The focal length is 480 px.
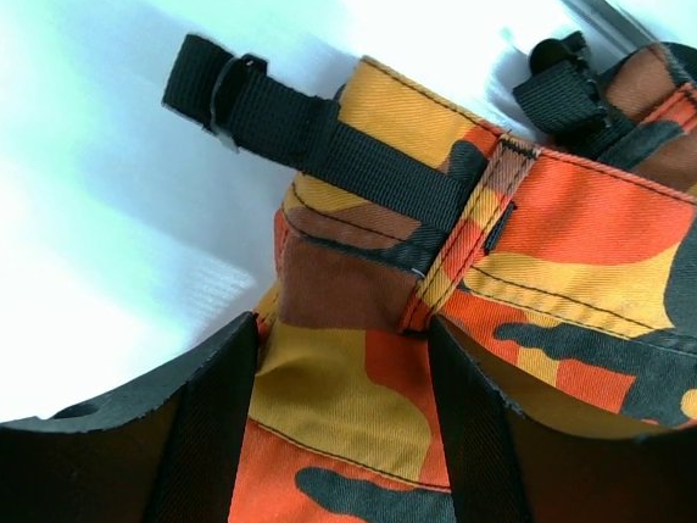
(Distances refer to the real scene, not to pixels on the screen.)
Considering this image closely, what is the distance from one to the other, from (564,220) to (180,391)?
4.26 inches

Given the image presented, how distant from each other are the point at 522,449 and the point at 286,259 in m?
0.083

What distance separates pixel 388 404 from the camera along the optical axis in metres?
0.145

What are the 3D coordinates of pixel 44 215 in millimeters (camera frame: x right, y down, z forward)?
(-93, -14, 145)

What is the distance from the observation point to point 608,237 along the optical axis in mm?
134

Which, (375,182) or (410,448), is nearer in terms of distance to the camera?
(375,182)

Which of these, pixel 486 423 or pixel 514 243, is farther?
pixel 514 243

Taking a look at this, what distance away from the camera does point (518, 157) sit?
0.126 meters

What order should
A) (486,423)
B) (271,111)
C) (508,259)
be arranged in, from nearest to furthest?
(486,423)
(271,111)
(508,259)

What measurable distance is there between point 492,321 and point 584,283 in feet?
0.094

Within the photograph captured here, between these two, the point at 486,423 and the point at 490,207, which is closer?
the point at 486,423

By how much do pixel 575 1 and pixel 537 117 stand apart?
0.037 meters

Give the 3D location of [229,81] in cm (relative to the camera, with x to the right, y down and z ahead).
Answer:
(-2.8, -4.3, 11.3)

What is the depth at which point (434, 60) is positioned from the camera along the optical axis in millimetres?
137

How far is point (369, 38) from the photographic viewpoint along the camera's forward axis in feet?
0.434

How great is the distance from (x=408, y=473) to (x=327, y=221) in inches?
3.26

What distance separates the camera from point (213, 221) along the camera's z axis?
0.492ft

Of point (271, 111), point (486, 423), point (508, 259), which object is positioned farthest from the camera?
point (508, 259)

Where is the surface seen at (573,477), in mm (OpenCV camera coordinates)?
(25, 24, 53)

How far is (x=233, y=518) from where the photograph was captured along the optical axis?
0.157 m

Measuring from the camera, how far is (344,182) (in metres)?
0.126

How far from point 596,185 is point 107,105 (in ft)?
0.449

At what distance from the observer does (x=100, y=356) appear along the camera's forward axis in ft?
0.548
